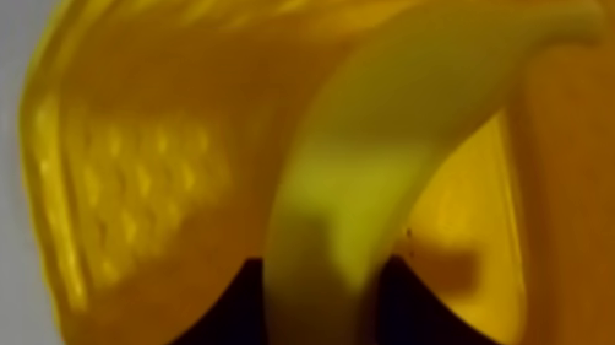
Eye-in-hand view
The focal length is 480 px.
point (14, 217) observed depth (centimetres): 27.3
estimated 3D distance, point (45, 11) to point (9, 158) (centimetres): 10.0
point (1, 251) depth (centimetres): 27.8
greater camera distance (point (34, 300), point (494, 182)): point (34, 300)
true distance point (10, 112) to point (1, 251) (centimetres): 9.6
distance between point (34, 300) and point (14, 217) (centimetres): 5.7
